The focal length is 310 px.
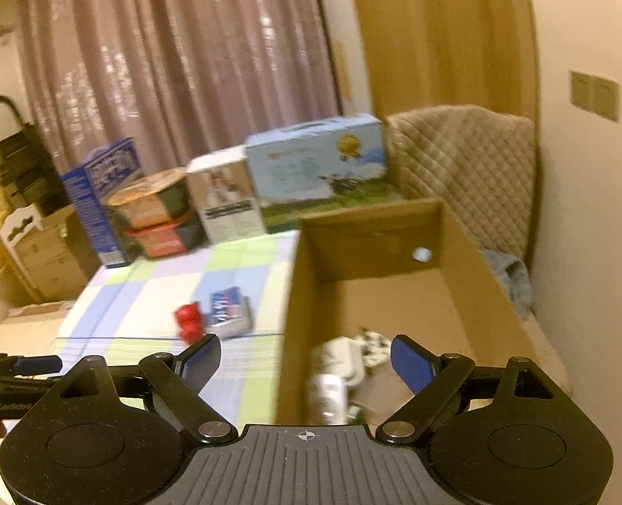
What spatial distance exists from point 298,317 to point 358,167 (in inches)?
14.55

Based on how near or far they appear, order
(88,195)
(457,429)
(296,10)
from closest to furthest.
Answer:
(457,429) < (88,195) < (296,10)

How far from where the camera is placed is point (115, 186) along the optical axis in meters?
0.637

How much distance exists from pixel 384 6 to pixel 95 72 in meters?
1.543

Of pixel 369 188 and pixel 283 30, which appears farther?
pixel 283 30

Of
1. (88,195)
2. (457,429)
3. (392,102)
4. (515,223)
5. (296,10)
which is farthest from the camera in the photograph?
(296,10)

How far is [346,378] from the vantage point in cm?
31.1

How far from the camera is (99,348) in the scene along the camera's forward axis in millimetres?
460

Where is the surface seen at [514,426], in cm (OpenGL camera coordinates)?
(4.4, -3.7, -4.9)

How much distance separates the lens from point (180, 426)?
5.8cm

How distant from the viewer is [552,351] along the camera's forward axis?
1.949 feet

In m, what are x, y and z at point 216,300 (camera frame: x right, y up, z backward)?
(-0.148, -0.075, -0.472)

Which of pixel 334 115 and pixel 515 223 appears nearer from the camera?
pixel 515 223

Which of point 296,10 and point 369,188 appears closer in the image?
point 369,188

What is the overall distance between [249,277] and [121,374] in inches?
19.12

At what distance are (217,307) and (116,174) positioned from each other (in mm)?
465

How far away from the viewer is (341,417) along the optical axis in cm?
26.9

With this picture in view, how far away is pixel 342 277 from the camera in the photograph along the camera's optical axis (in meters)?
0.495

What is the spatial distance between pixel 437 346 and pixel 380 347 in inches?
3.14

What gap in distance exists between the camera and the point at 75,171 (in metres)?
0.528

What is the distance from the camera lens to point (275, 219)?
64.8 centimetres

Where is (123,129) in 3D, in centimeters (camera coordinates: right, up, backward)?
(-101.6, 68.6, -140.0)

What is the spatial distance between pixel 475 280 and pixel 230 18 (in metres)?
1.506
